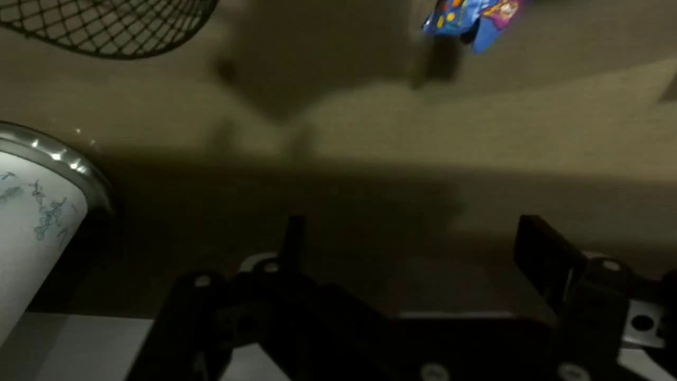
Between the pack @ (x=474, y=21) and the spot at (x=507, y=249), what's closest to the camera? Return JSON. Answer: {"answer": "pack @ (x=474, y=21)"}
Tell me how far it is between the pack @ (x=474, y=21) and the spot at (x=307, y=191). In cm, please. Return JSON. Answer: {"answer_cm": 25.0}
What's the difference between how far the spot at (x=473, y=266) is and how far the spot at (x=20, y=169) is from the camera in cm? Return JSON. Answer: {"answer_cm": 14.4}
Please tell me the depth of the spot at (x=202, y=286) as seen from the camera. In cm, please. Return JSON. Answer: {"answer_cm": 10.4}
